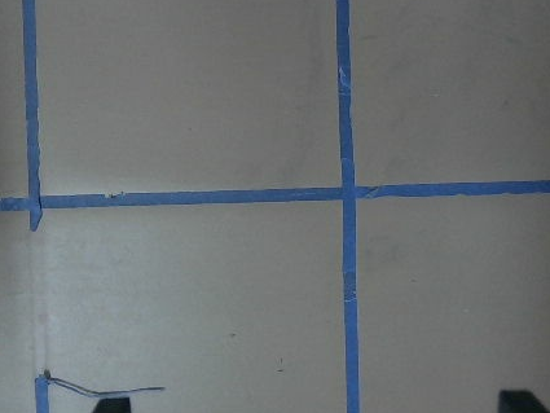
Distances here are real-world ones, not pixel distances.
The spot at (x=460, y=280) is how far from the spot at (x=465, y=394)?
roughly 3.6 inches
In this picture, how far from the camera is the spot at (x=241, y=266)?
18.7 inches, roughly.
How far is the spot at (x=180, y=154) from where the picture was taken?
The camera is 18.5 inches from the spot at (x=180, y=154).
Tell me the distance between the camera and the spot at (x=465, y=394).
Its depth is about 19.1 inches.
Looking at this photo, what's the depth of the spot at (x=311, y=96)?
I'd estimate 18.4 inches.
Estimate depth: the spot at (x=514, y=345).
It's 19.0 inches away.
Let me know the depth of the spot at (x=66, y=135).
Looks like 18.4 inches.
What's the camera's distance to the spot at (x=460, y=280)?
18.8 inches.
